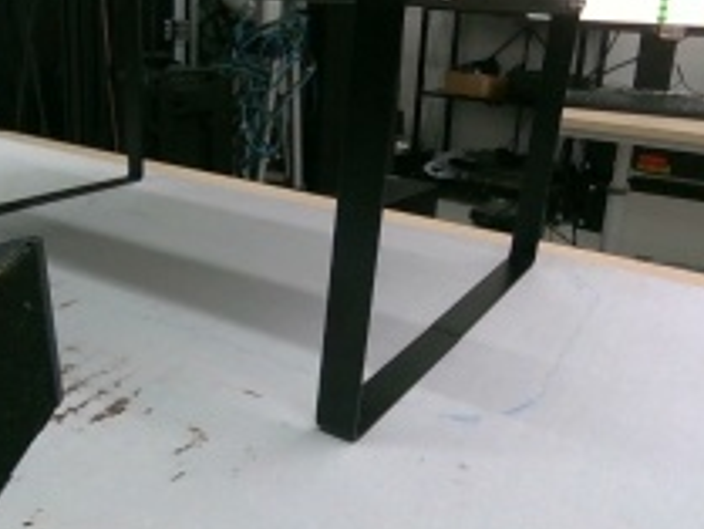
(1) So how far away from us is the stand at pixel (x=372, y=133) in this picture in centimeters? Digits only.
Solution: 20.5
